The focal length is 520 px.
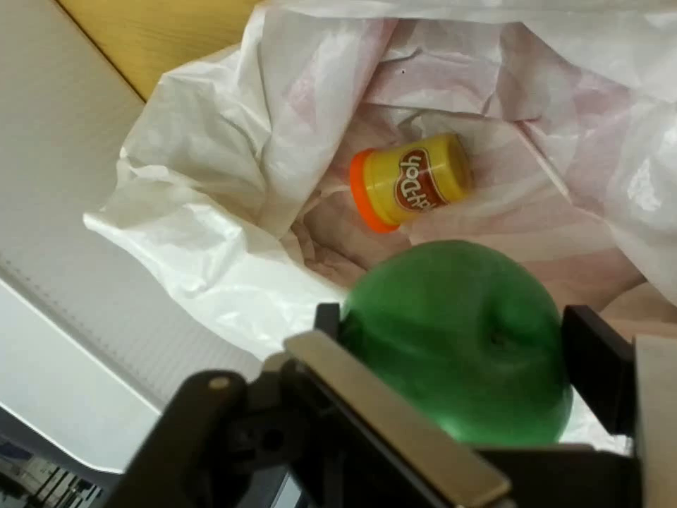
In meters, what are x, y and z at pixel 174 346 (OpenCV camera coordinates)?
(-0.104, 0.059, 0.333)

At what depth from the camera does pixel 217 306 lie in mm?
247

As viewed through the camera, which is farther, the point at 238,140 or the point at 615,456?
the point at 238,140

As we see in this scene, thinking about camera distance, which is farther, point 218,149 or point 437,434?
point 218,149

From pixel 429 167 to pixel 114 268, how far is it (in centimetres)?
19.4

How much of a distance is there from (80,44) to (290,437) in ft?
1.025

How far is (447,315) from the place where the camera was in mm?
139

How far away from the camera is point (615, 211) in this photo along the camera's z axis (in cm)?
25.4

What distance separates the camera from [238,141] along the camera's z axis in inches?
11.54

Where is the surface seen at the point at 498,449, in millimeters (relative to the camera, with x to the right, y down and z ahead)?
(28, 35, 91)

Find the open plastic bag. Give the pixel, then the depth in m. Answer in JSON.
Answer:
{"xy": [208, 247], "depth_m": 0.230}

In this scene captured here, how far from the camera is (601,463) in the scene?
8.8 centimetres

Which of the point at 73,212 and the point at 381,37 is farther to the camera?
the point at 73,212

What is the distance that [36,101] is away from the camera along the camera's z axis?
301mm

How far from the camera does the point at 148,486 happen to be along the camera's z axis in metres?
0.080

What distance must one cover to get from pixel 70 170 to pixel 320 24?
0.169 meters

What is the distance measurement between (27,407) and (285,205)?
0.376 m

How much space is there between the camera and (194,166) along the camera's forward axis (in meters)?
0.277
